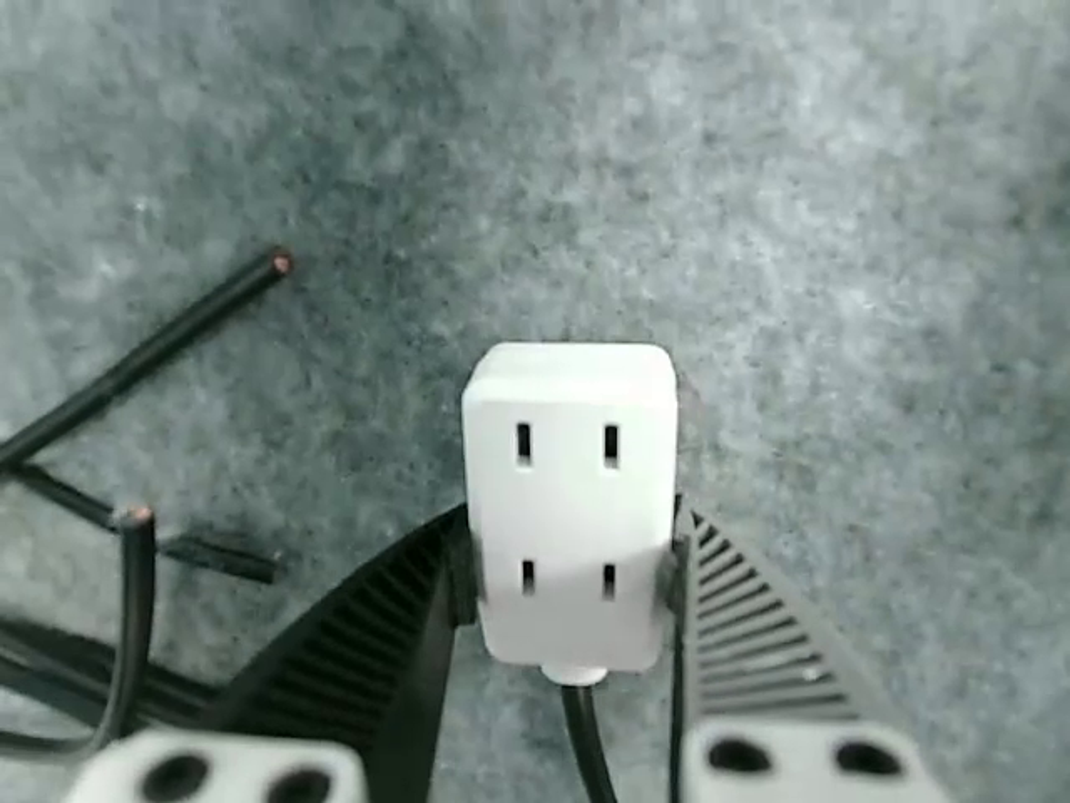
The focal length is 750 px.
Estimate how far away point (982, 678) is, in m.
0.123
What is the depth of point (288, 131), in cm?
9.6
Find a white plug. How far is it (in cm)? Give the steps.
Location: (570, 422)
Edges: (468, 514), (671, 514)
Size in the image = 671 − 468 = 203 px
True size ≈ 2.9 cm
Distance = focal length × true size / size in the image = 750 × 2.9 / 203 = 10.7 cm
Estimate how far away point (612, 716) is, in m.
0.133
